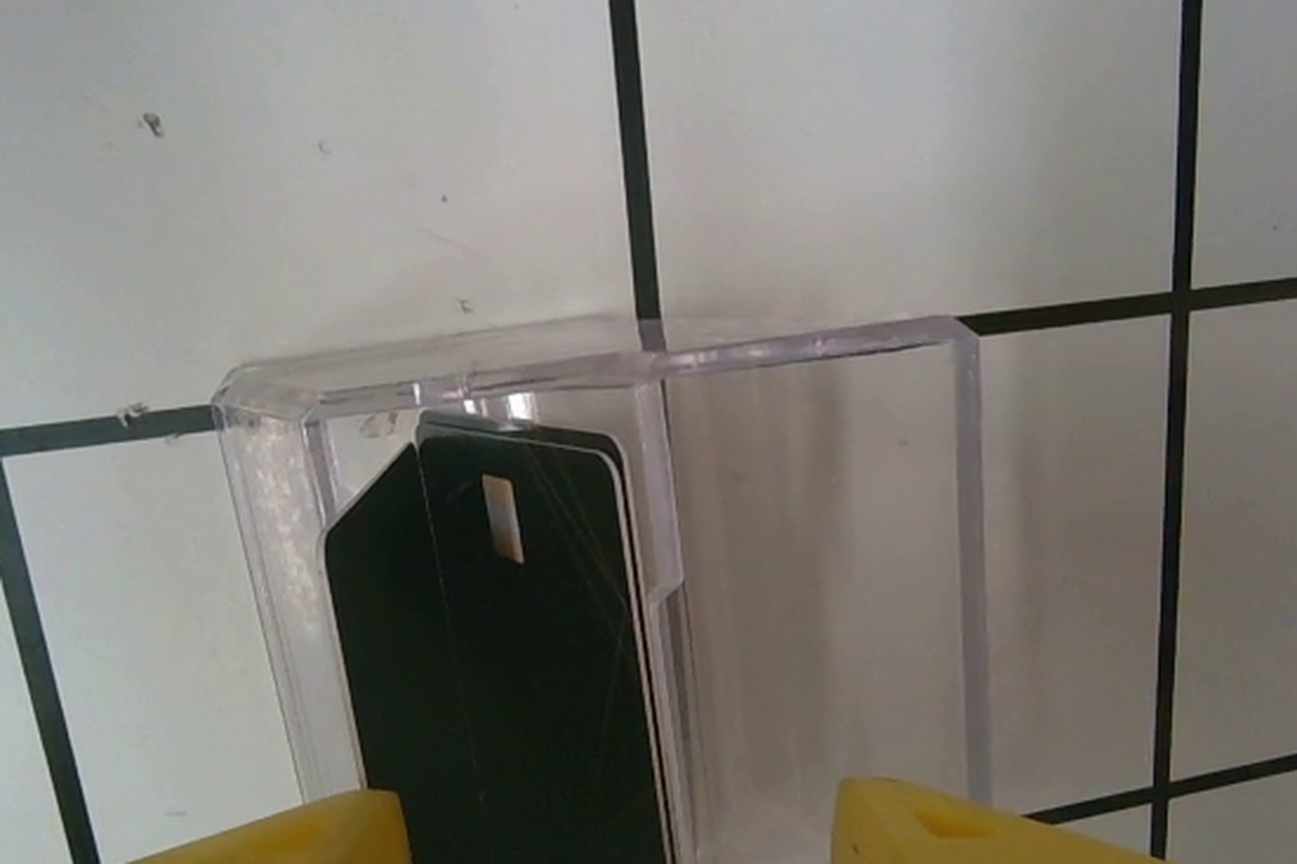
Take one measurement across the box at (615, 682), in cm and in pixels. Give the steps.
True size: about 12.8 cm
Edge pixels: (277, 693), (986, 672)
Apparent size = sqrt((986 - 277)^2 + (693 - 672)^2) = 709 px
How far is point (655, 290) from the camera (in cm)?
14.8
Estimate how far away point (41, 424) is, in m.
0.134
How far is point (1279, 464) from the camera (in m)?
0.180
